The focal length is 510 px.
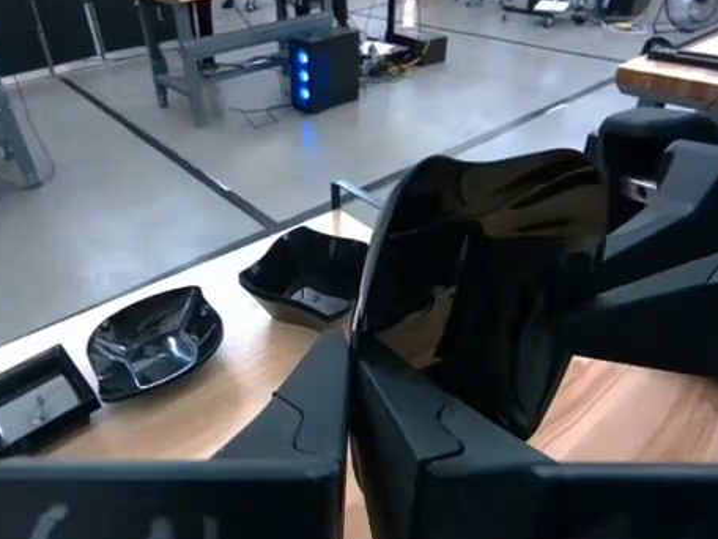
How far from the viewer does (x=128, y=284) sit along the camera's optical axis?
79.83 inches

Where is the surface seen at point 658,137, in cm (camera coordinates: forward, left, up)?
(20.9, -11.5, 5.1)

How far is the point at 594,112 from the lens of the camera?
11.708ft

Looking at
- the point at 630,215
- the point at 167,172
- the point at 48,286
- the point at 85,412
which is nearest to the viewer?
the point at 630,215

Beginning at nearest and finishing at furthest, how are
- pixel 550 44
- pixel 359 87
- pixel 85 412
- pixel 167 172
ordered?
pixel 85 412 < pixel 167 172 < pixel 359 87 < pixel 550 44

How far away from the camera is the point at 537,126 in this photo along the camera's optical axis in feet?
10.97

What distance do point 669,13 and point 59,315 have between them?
17.819ft

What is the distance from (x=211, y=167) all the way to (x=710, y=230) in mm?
2944

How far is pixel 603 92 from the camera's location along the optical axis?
12.818 ft

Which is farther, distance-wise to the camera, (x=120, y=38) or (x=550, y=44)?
(x=550, y=44)

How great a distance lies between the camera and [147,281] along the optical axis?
2049mm

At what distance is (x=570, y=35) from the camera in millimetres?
5150

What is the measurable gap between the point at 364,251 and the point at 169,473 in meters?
0.38

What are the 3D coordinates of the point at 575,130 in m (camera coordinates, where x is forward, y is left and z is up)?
(3.319, -1.337, 0.870)

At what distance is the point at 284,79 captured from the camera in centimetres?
371.7

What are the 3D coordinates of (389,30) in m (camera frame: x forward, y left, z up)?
(4.413, -0.252, 2.048)

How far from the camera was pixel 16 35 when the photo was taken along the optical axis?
3.81 m

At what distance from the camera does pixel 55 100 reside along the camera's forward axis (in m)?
3.83

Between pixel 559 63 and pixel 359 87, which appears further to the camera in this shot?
pixel 559 63

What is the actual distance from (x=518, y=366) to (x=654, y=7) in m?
6.19

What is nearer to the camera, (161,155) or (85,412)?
(85,412)

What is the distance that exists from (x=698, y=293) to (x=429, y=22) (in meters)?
5.74

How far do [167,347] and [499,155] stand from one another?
2.93m
